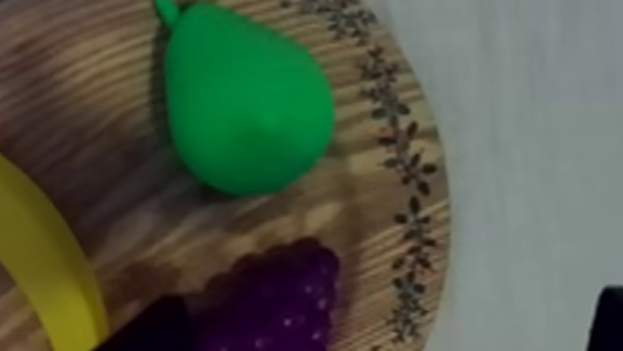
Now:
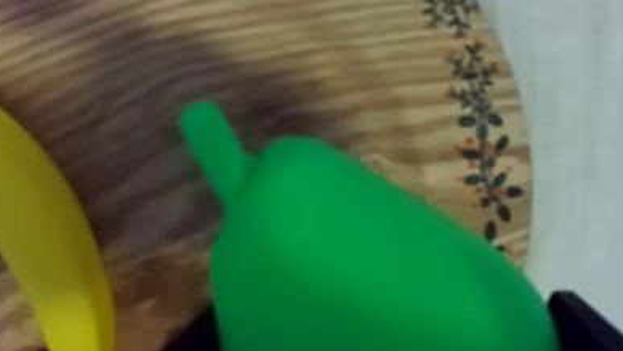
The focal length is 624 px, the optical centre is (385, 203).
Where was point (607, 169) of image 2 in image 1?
[511, 140]
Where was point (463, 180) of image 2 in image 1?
[383, 164]
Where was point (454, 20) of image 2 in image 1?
[355, 31]
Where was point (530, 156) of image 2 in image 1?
[439, 136]
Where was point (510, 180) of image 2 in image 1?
[424, 159]
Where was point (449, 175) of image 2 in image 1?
[370, 161]
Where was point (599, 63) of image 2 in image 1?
[489, 50]
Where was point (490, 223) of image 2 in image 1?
[413, 198]
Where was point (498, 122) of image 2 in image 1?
[406, 111]
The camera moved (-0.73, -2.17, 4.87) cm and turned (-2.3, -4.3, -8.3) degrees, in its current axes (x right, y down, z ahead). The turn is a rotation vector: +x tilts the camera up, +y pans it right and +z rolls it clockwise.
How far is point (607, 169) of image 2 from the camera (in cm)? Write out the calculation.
In image 1: (511, 140)
Lens distortion: too large to triangulate
Depth by eye ≈ 31.3 cm
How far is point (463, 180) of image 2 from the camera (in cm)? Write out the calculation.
In image 1: (383, 164)
Lens distortion: small
Without the rotation = (383, 164) rotated by (2.3, 4.3, 8.3) degrees = (437, 142)
Disparity in y = 142 - 180 = -38 px
Pixels from centre = 142 - 203 = -61 px
Depth = (focal length * move down - pixels from centre * move ahead) / disparity = (624 * (-2.17) - (-61) * 4.87) / (-38) = (-1354.08 - (-297.07)) / (-38) = -1057.01 / (-38) = 27.8 cm
